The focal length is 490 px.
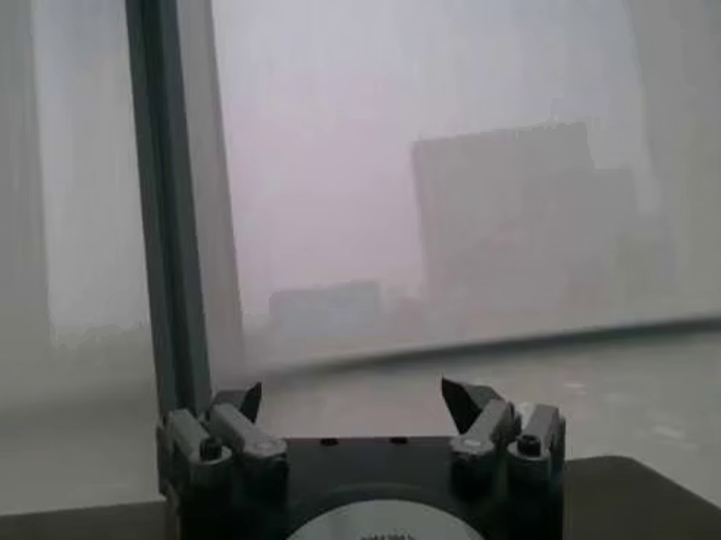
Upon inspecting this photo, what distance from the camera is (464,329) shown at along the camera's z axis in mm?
869

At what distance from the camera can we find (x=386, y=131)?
90.0 centimetres

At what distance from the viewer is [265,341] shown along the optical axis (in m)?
0.88

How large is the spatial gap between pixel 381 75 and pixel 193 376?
652mm

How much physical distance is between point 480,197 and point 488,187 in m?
0.02

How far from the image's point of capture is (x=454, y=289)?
877 mm

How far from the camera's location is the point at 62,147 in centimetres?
87.3

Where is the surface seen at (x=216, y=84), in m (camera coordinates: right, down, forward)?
(-0.273, -0.351, 0.904)

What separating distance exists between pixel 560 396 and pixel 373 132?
572 millimetres

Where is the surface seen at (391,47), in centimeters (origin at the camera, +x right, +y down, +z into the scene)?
(5.6, -41.3, 90.8)

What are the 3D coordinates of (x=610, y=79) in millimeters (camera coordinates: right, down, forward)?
(447, -342, 898)

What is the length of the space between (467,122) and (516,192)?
155 millimetres

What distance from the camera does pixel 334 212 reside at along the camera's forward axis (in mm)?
894

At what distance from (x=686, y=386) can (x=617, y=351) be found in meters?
0.12

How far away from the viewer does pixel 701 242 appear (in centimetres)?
86.6

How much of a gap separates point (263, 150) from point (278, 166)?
0.04m

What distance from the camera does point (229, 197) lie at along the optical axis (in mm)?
898

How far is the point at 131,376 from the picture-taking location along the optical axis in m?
0.86
